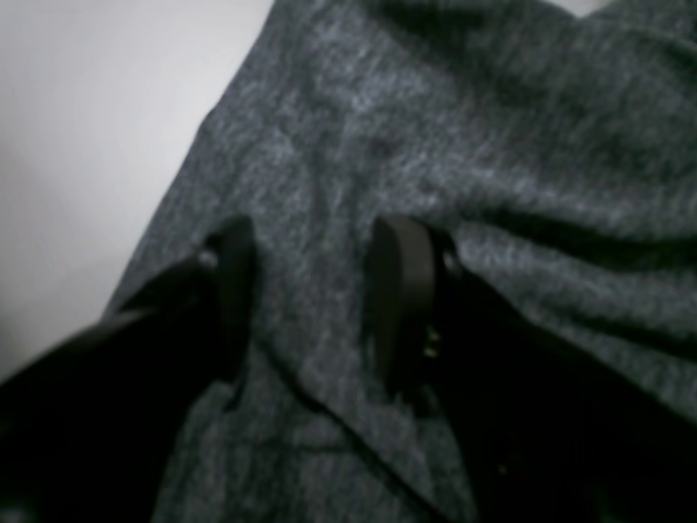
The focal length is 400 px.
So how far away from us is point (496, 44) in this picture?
12.0 centimetres or so.
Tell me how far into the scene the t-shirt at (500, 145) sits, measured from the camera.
The camera is 11.9 centimetres from the t-shirt at (500, 145).
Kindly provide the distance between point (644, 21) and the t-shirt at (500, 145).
~6.1 centimetres
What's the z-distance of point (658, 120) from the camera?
Point (658, 120) sits about 10.9 centimetres away.
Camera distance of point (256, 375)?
10.8 centimetres, roughly.
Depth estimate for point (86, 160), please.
12.7 centimetres from the camera.
